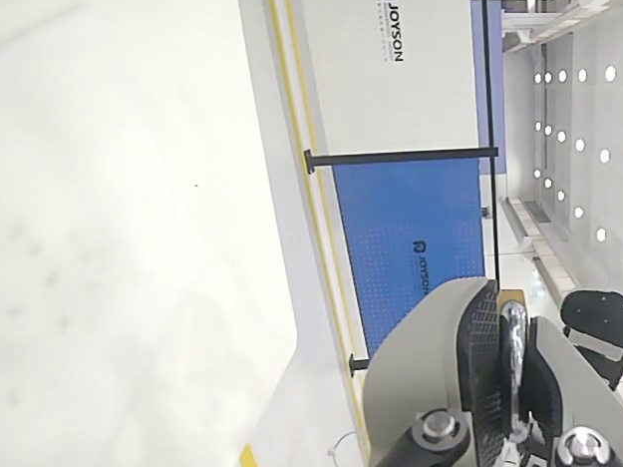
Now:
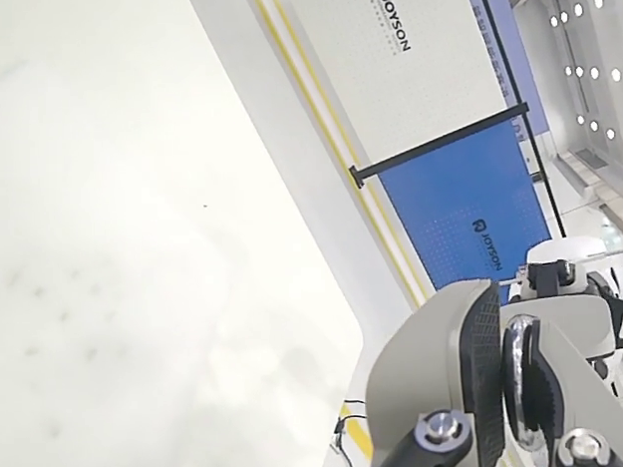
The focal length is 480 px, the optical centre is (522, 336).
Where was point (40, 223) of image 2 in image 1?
[55, 177]
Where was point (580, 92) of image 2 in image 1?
[543, 148]
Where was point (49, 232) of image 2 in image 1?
[60, 188]
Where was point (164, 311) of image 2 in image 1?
[139, 289]
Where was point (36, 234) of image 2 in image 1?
[48, 189]
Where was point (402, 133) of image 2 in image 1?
[369, 135]
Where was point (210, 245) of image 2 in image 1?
[193, 227]
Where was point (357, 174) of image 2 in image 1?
[310, 159]
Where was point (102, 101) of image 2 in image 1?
[139, 63]
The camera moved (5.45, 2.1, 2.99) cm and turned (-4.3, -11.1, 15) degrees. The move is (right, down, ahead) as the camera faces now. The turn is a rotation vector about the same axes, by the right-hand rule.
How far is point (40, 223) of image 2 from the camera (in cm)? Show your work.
Same point in image 1: (55, 177)
Lens distortion: too large to triangulate
Depth by eye ≈ 25.3 cm
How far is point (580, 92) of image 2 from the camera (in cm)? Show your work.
Same point in image 1: (543, 148)
Lens distortion: small
Without the rotation = (543, 148) rotated by (4.3, 11.1, -15) degrees = (582, 90)
Disparity in x = 582 - 580 = 2 px, too small to triangulate
Depth by eye ≈ 1108.5 cm
